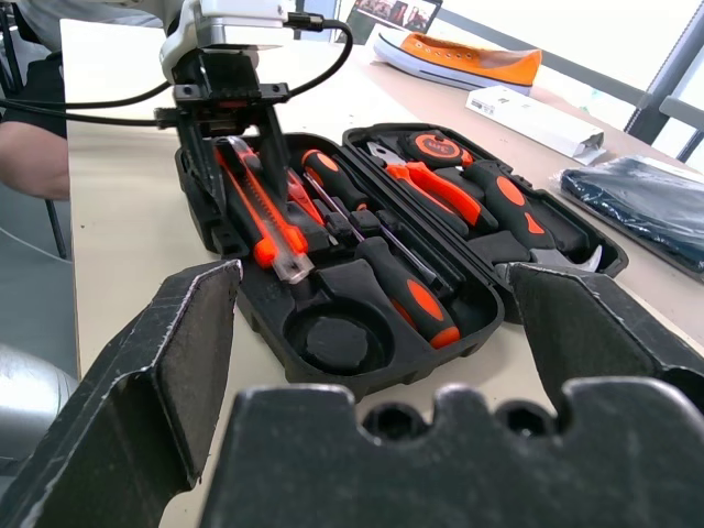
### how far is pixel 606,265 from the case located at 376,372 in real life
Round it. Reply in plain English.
That's roughly 9 inches.

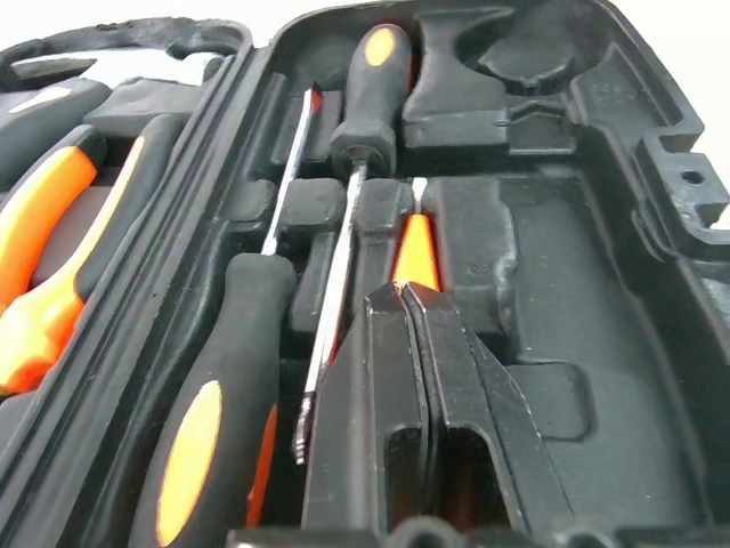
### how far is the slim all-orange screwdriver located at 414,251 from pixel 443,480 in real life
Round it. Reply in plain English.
That's roughly 3 inches.

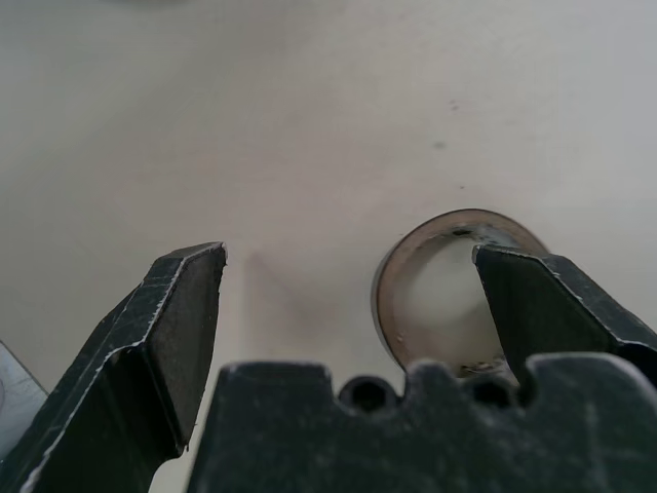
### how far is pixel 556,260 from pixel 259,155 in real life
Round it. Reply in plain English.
That's roughly 3 inches.

